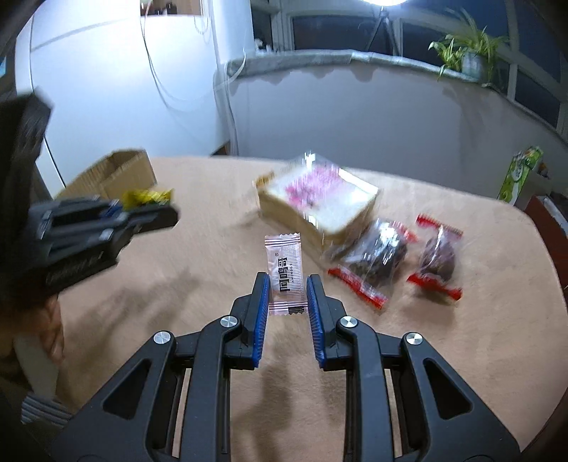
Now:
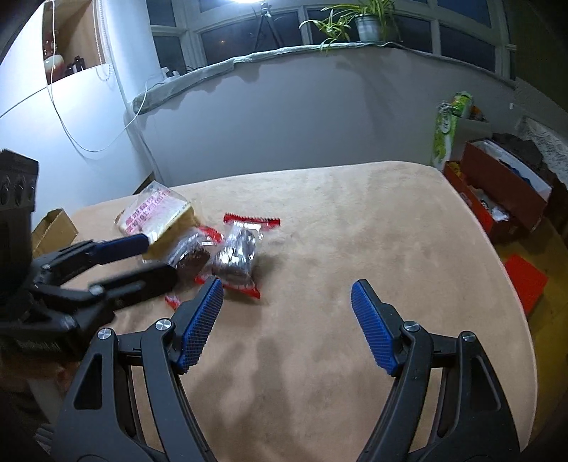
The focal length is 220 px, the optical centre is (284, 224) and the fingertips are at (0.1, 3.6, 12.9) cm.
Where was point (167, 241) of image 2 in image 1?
[354, 227]
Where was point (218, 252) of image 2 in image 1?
[424, 252]
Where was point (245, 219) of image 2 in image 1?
[441, 226]
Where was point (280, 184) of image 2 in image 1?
[432, 197]
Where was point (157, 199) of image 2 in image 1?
[329, 176]
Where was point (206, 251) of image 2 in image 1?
[406, 248]
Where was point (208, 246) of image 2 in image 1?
[407, 244]
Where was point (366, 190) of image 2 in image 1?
[495, 222]
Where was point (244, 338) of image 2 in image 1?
[447, 336]
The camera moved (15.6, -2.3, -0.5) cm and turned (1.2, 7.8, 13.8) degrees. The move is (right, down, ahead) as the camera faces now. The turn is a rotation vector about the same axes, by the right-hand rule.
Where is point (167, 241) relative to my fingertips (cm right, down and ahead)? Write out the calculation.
Same point in image 1: (354, 227)
Lens distortion: too large to triangulate
Depth by eye: about 19.9 cm
Right of the camera: about -11.9 cm
Down from the camera: about 1.6 cm
Offset = (right, down, depth) - fingertips = (-11.9, 1.6, 19.9) - (0.1, 3.6, 12.9) = (-12.0, -2.0, 7.0) cm
Between the fingers? no
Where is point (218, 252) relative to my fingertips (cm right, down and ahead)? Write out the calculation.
Same point in image 1: (424, 252)
Lens distortion: too large to triangulate
Depth by eye: about 17.5 cm
Right of the camera: about -5.5 cm
Down from the camera: about 2.3 cm
Offset = (right, down, depth) - fingertips = (-5.5, 2.3, 17.5) - (0.1, 3.6, 12.9) = (-5.6, -1.3, 4.6) cm
Between the fingers? no
